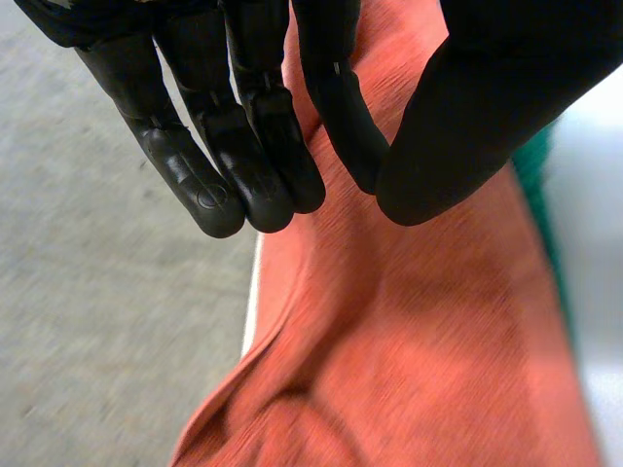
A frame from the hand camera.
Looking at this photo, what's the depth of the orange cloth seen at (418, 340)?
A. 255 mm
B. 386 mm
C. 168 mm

C

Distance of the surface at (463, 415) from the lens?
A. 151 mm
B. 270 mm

A

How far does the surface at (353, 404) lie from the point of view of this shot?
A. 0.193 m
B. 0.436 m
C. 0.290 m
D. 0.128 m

A

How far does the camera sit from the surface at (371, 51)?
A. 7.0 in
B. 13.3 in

A

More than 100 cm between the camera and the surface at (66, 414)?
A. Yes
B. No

B

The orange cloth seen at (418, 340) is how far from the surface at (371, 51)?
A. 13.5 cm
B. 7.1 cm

A

